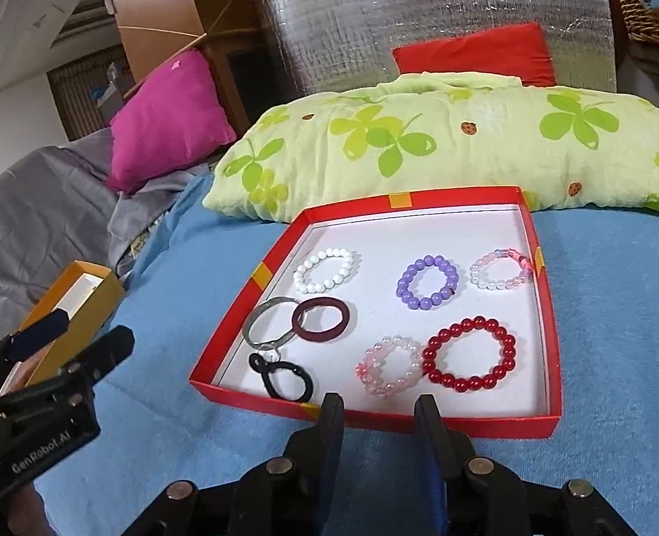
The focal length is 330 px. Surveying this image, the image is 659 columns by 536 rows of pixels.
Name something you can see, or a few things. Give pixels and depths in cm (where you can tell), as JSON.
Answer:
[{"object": "open orange box", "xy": [80, 307]}, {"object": "red box lid", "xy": [546, 419], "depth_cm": 13.2}, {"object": "maroon ring", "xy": [320, 319]}, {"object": "black band", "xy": [283, 378]}, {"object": "silver bangle", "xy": [268, 325]}]

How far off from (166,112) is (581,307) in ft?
3.079

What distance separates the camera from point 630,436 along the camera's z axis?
0.116 meters

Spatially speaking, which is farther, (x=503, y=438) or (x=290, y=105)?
(x=290, y=105)

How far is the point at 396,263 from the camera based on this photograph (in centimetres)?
31.3

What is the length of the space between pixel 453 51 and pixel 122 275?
950 mm

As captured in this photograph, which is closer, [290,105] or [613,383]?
[613,383]

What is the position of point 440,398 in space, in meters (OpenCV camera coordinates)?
(0.069, 0.081, 0.189)

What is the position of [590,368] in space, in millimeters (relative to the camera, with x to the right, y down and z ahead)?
(172, 61, 164)

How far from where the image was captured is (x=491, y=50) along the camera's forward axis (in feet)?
2.116

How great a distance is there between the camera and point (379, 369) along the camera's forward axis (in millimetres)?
224

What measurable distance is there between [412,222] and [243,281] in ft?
0.691

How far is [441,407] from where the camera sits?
0.603 feet

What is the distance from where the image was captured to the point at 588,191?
281mm

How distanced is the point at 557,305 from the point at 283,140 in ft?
1.372

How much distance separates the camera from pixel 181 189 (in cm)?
75.4

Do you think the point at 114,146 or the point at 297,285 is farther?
the point at 114,146

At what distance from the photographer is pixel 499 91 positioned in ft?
1.152
